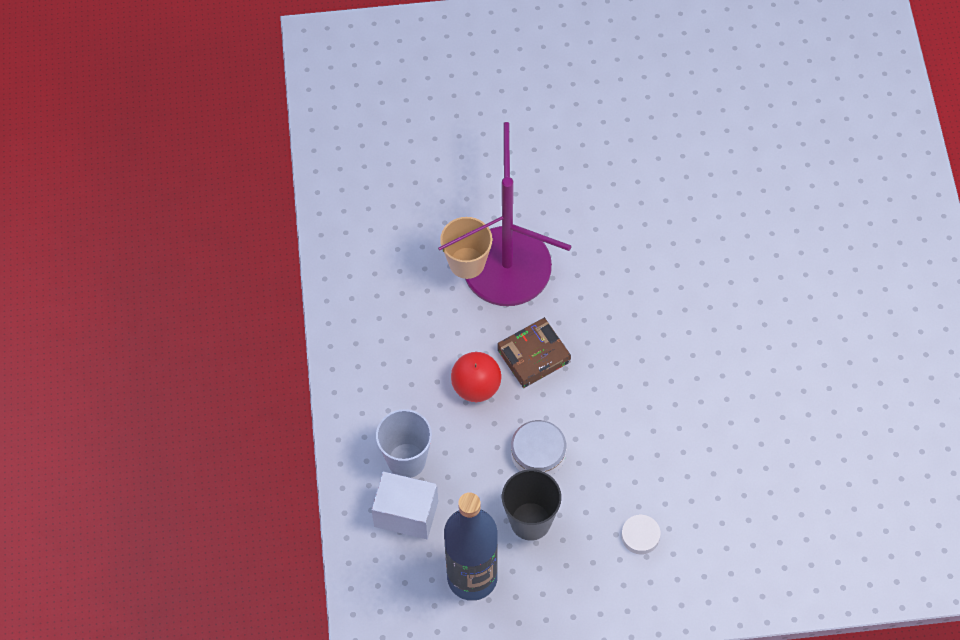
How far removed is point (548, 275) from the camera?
3.21m

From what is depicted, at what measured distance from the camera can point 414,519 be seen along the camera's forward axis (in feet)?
9.72

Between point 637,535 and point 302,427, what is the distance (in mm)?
1283

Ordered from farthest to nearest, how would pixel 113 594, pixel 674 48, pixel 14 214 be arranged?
pixel 14 214 > pixel 113 594 > pixel 674 48

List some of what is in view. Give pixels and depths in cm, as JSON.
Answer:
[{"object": "cup", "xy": [468, 248], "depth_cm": 314.8}]

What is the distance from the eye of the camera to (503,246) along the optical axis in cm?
315.8

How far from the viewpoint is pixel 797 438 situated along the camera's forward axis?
309.4 centimetres

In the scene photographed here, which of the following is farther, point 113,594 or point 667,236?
point 113,594

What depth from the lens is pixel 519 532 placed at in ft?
9.82

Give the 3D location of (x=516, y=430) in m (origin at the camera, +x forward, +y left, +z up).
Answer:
(3.071, -0.056, -0.170)

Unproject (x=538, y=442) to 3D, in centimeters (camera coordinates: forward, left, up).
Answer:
(305.7, -8.9, -18.7)

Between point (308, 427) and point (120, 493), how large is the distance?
40.4 centimetres

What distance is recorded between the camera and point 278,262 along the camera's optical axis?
4309mm

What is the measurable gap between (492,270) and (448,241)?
13.5 cm

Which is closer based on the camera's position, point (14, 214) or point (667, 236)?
point (667, 236)

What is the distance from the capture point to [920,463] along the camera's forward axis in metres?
3.07

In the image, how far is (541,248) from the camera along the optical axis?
3233 millimetres

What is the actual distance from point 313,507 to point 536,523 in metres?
1.21
